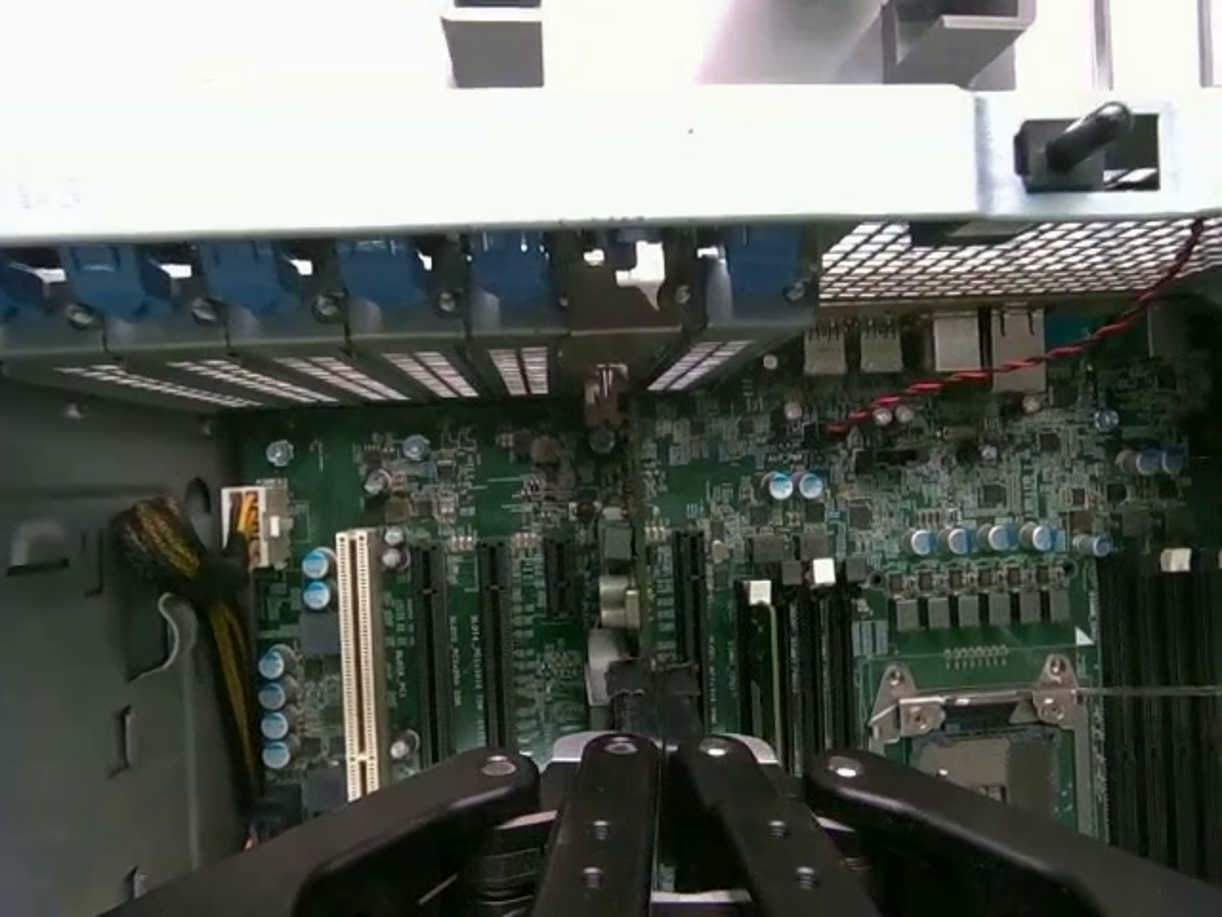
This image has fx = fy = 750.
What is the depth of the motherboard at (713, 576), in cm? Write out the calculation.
Real size ≈ 27.7 cm
Edge pixels: (286, 562), (1139, 591)
Apparent size = sqrt((1139 - 286)^2 + (591 - 562)^2) = 853 px
Distance from the camera = focal length * real size / apparent size = 750 * 27.7 / 853 = 24.4 cm
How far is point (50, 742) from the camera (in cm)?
14.9
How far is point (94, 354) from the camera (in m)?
0.129
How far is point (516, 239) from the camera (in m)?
0.115
